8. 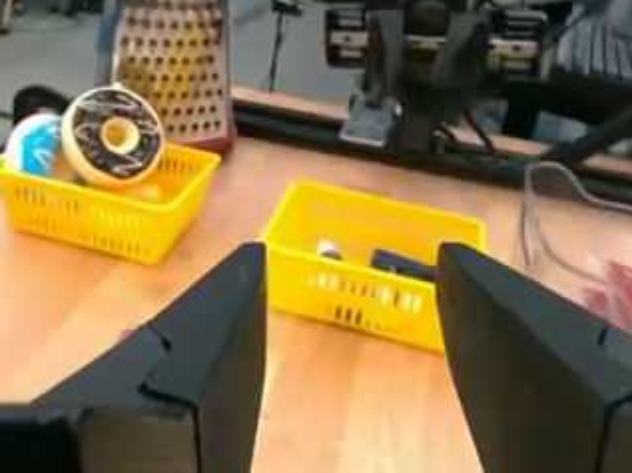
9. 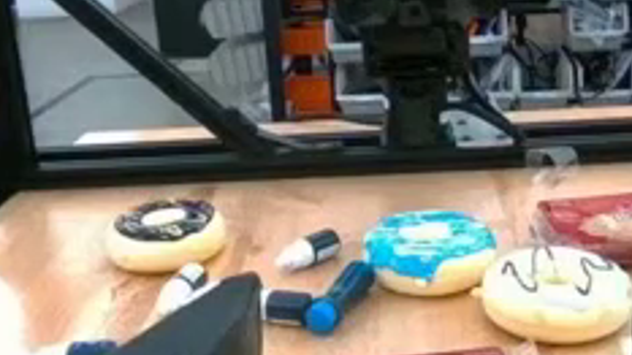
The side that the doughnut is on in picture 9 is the right.
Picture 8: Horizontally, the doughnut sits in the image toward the left.
